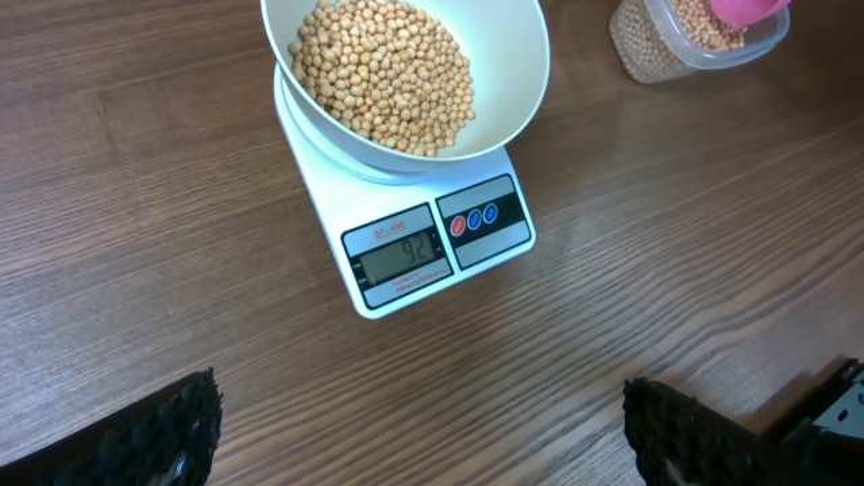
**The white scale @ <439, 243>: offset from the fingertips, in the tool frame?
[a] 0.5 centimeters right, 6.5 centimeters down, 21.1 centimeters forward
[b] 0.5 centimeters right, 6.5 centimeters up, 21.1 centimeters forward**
a

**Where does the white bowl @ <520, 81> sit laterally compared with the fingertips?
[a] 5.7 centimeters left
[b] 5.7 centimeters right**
b

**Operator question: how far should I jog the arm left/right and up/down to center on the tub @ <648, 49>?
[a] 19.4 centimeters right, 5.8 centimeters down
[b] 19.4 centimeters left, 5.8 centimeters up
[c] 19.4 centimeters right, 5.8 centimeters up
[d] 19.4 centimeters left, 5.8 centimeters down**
c

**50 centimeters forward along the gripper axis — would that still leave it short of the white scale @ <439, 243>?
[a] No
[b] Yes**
a

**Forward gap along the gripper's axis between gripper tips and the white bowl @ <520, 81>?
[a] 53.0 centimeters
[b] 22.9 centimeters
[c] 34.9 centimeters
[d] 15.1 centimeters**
b

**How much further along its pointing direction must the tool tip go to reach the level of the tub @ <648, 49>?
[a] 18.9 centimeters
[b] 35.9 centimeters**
b

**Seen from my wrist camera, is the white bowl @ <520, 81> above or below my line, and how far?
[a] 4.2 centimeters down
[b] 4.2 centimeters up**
b

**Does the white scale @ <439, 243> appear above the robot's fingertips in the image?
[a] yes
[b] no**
a

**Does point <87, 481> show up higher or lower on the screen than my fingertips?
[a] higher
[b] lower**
b

